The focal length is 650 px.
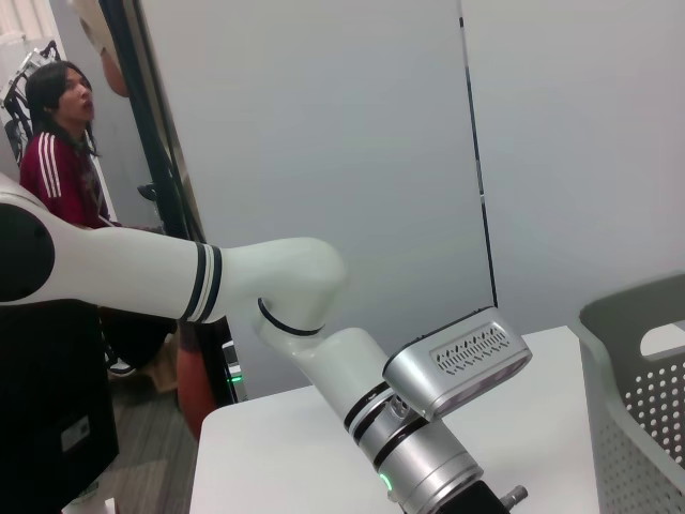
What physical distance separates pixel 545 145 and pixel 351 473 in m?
0.52

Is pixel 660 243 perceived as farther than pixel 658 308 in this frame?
Yes

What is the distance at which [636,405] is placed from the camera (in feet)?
1.66

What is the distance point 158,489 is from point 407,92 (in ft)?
5.80

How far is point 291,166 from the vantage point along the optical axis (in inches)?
34.71

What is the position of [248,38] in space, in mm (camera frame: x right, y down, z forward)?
(-126, -281, 822)

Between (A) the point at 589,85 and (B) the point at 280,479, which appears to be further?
(A) the point at 589,85

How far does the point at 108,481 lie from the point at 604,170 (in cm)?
200.8

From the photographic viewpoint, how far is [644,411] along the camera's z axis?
1.668 feet

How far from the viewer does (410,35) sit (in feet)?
2.74

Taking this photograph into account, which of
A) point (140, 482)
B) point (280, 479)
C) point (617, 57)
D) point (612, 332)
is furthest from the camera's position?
point (140, 482)

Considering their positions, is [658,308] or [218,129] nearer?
[658,308]

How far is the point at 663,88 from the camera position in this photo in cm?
85.2

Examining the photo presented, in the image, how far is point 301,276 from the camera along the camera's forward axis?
532mm

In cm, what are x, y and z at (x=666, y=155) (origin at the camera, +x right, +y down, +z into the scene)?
(42.8, -14.2, 88.3)

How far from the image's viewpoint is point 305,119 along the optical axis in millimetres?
861

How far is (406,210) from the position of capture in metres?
0.92

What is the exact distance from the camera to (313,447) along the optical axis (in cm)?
69.9

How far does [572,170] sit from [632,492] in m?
0.57

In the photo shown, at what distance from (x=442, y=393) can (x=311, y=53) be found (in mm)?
568

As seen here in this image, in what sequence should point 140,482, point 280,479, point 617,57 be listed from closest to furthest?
1. point 280,479
2. point 617,57
3. point 140,482

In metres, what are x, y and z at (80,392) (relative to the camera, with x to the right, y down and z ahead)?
(-0.374, 0.184, 0.914)

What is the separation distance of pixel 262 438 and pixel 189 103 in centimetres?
43.4
